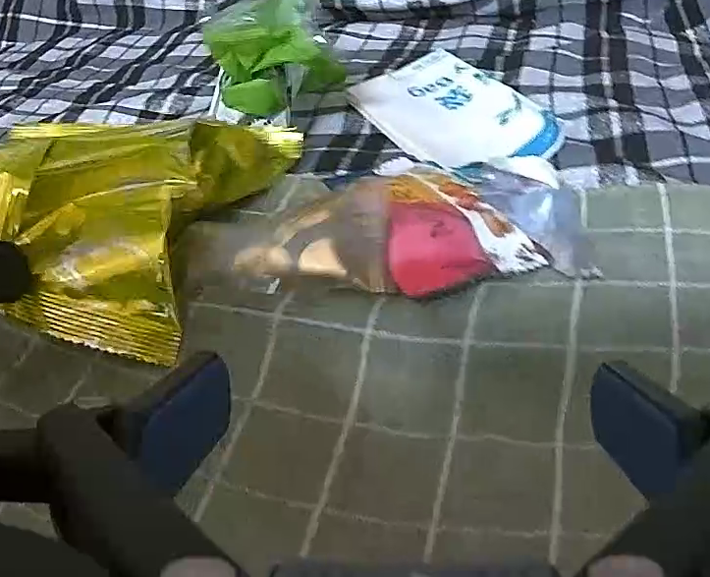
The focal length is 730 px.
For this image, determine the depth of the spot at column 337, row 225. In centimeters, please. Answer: 25.5 cm.
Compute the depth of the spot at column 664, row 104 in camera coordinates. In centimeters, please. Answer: 33.9 cm.
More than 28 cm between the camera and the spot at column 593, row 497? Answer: No.
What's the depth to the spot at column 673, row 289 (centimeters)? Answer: 22.0 cm.
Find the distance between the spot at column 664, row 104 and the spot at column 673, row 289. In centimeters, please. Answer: 16.1 cm.
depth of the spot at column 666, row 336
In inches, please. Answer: 8.1 in.
